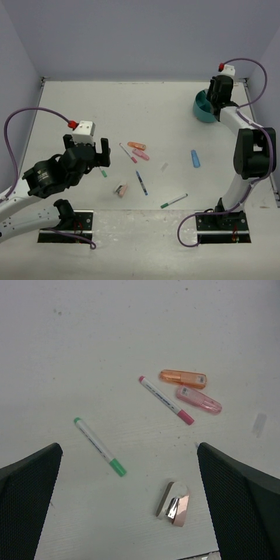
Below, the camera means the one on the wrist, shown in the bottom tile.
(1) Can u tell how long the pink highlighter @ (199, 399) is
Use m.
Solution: 0.086 metres
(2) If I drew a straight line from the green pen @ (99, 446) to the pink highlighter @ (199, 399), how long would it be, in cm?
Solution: 19.0 centimetres
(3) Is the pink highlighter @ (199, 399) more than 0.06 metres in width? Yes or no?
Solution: No
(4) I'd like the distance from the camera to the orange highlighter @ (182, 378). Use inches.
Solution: 16.0 inches
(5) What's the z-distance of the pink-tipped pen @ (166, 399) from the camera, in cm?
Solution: 39.9 centimetres
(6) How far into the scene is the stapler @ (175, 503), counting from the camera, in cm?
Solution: 34.6 centimetres
